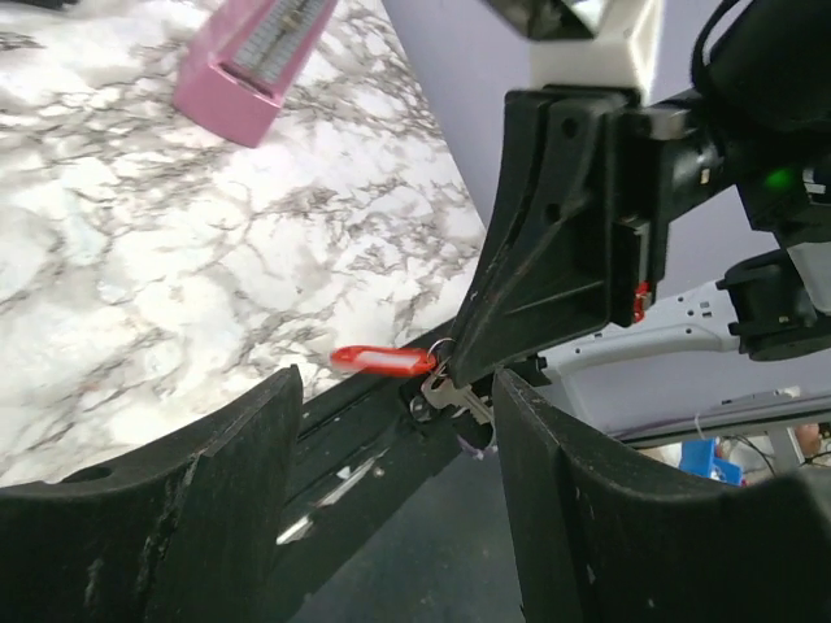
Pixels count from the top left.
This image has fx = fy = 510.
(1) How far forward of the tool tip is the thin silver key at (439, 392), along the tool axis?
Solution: 4cm.
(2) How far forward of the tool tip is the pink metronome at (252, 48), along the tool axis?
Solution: 41cm.
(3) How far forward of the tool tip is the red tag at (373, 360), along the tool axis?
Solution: 5cm.
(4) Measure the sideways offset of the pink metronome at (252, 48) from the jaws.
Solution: I'd say 15cm left.
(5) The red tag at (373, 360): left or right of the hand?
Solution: It's left for the red tag at (373, 360).
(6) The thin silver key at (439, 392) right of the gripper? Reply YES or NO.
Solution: YES
